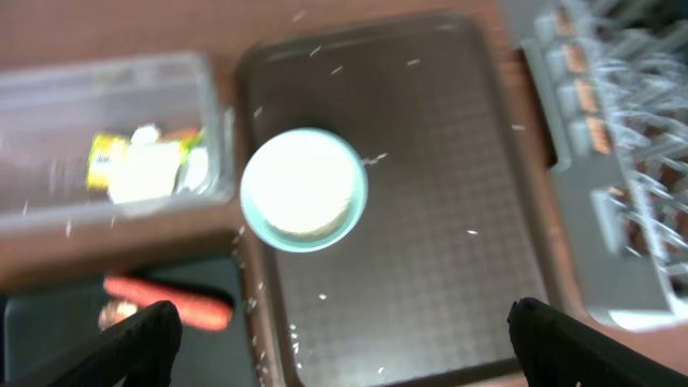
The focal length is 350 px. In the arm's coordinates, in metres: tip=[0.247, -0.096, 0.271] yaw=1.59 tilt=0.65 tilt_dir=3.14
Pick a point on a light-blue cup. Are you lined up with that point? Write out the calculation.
Light-blue cup: pixel (283, 241)
Where the gripper would land if lowered straight down: (339, 276)
Gap right in the picture ≈ -0.056 m
Gap up in the picture ≈ 0.035 m
Picture right, in the arm's axes = (cos(yaw), sin(yaw)) = (cos(1.59), sin(1.59)) = (-0.019, 1.000)
Picture up, in the arm's axes = (-sin(yaw), cos(yaw)) = (-1.000, -0.019)
Move = gap right × picture right + gap up × picture up = -0.056 × (-0.019, 1.000) + 0.035 × (-1.000, -0.019) = (-0.034, -0.057) m
Target = tip + move = (0.247, -0.096) + (-0.034, -0.057) = (0.213, -0.153) m
Distance to move = √((-0.034)² + (-0.057)²) = 0.066 m
Lined up (within 0.02 m)? 0.066 ≥ 0.02, so no
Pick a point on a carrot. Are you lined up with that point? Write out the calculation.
Carrot: pixel (204, 311)
Where the gripper would land if lowered straight down: (339, 276)
Gap right in the picture ≈ -0.131 m
Gap up in the picture ≈ -0.034 m
Picture right, in the arm's axes = (cos(yaw), sin(yaw)) = (cos(1.59), sin(1.59)) = (-0.019, 1.000)
Picture up, in the arm's axes = (-sin(yaw), cos(yaw)) = (-1.000, -0.019)
Move = gap right × picture right + gap up × picture up = -0.131 × (-0.019, 1.000) + (-0.034) × (-1.000, -0.019) = (0.036, -0.130) m
Target = tip + move = (0.247, -0.096) + (0.036, -0.130) = (0.283, -0.226) m
Distance to move = √(0.036² + (-0.130)²) = 0.135 m
Lined up (within 0.02 m)? 0.135 ≥ 0.02, so no
